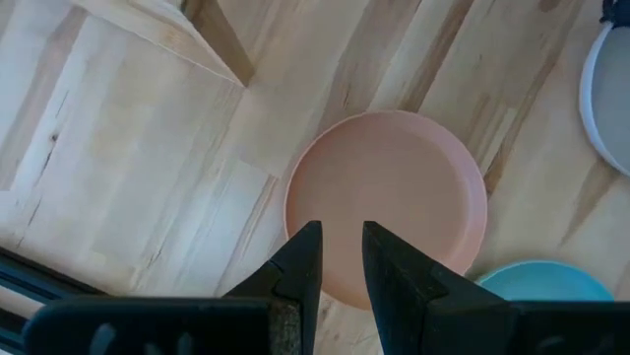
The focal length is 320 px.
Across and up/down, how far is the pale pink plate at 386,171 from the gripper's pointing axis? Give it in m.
0.06 m right; 0.04 m down.
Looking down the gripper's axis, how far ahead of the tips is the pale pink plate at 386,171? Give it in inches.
8 in.
